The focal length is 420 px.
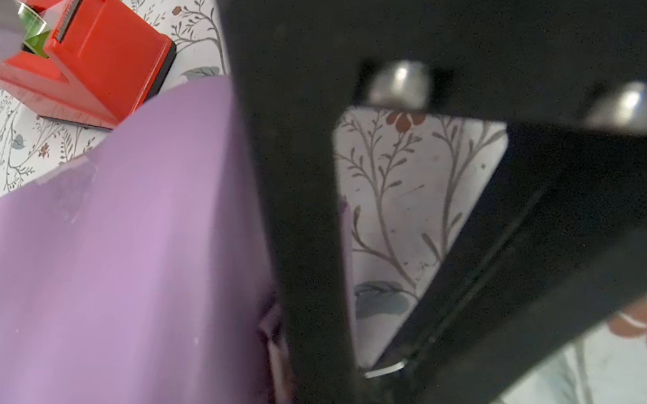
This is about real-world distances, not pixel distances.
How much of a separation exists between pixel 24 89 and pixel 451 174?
0.927ft

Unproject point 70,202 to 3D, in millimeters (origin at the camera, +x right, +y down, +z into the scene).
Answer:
(-74, -1, 112)

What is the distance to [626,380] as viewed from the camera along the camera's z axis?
0.395ft

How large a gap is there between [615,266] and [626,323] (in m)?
0.07

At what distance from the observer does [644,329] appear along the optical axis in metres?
0.12

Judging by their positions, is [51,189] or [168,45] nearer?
[51,189]

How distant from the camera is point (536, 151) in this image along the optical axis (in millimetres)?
83

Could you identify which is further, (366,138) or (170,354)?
(366,138)

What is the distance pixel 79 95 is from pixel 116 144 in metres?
0.16

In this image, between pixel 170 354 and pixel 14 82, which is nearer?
pixel 170 354

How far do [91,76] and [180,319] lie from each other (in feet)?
0.65

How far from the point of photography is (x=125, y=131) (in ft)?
0.34

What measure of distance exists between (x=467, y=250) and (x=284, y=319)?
0.04 metres

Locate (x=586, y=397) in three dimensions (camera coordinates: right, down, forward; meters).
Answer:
(0.059, 0.044, 0.121)

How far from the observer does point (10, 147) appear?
0.34m

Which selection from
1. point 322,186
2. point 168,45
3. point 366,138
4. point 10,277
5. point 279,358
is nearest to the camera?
point 322,186

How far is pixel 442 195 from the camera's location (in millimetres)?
157

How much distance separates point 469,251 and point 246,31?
2.16 inches

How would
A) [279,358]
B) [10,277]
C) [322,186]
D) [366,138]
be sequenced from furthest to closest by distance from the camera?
[366,138] → [10,277] → [279,358] → [322,186]

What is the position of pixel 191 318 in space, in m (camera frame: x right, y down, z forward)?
(-0.024, 0.020, 0.073)

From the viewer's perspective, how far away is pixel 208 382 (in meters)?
0.07

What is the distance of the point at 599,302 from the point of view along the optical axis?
0.216 ft

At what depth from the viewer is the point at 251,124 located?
0.05m
